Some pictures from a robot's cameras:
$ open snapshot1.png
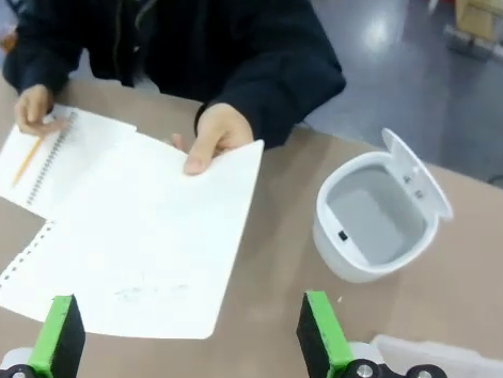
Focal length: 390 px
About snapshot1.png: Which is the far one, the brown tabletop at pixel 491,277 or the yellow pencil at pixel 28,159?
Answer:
yellow pencil
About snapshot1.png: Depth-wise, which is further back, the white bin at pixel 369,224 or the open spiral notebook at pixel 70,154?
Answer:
open spiral notebook
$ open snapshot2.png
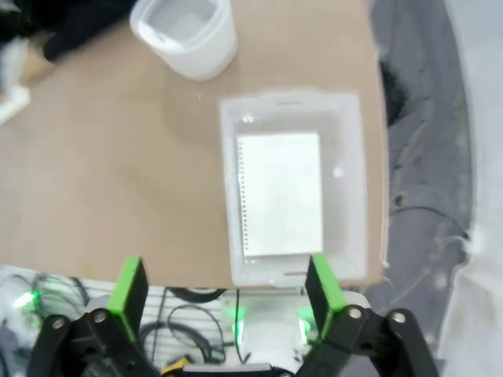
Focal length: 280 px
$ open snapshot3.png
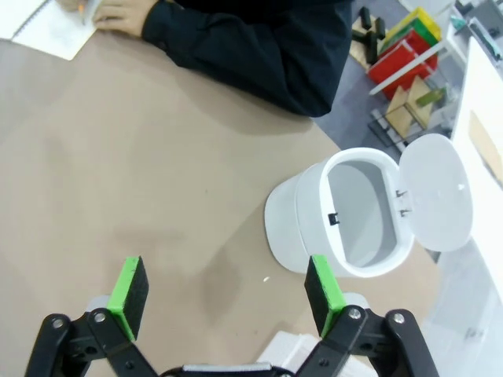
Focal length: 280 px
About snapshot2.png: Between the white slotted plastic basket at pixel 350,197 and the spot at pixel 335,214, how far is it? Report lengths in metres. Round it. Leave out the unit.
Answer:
0.05
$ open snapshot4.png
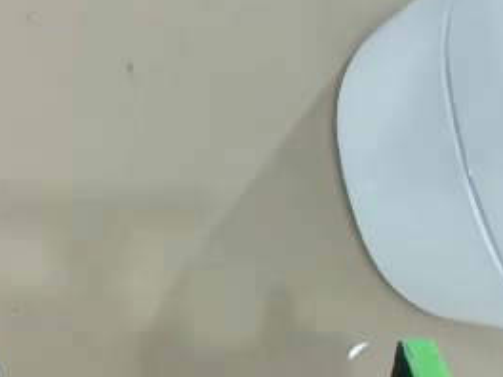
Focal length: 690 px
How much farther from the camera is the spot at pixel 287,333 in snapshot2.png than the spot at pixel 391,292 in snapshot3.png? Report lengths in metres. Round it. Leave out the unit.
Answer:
0.12
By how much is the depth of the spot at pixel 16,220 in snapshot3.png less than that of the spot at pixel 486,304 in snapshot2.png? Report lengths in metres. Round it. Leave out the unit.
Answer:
0.75
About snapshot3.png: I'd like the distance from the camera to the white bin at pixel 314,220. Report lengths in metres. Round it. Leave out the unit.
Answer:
0.27
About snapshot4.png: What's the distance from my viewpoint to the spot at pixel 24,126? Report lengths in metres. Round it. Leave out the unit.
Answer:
0.24
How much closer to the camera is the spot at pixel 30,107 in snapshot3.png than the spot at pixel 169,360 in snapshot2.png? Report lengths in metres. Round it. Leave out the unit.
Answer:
0.39
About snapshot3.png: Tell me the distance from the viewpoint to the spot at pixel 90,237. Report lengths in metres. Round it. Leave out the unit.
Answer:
0.30
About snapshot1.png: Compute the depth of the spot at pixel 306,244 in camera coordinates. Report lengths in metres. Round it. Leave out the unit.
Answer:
0.55
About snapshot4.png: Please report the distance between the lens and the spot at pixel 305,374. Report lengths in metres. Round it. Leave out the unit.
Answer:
0.26
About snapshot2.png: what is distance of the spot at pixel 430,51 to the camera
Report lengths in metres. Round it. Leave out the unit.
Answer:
1.27
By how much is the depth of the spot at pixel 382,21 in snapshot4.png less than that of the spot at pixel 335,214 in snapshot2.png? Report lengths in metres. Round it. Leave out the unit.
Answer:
0.21
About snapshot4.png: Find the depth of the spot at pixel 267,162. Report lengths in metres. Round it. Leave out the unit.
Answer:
0.26
